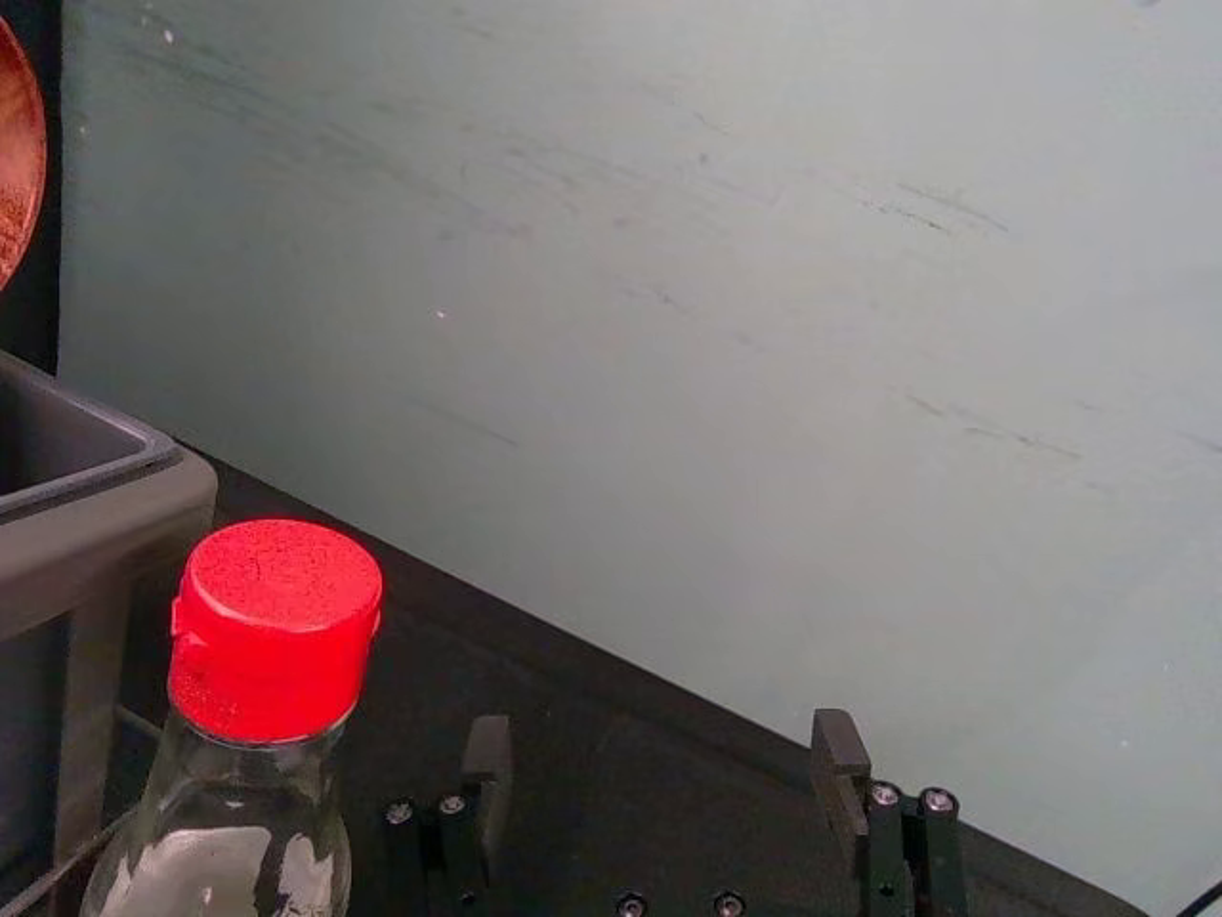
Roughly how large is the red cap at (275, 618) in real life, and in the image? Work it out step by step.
Real size ≈ 3.3 cm
Edge pixels: (272, 741), (279, 519)
Apparent size = √((279 - 272)² + (741 - 519)²) = 222 px
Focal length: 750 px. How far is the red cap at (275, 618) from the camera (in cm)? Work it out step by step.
Depth = focal length × real size / apparent size = 750 × 3.3 / 222 = 11.1 cm
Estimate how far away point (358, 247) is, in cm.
68.2
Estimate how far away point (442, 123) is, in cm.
62.6
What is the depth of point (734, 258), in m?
0.60
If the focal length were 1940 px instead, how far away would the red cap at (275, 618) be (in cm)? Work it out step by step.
Depth = focal length × real size / apparent size = 1940 × 3.3 / 222 = 28.8 cm
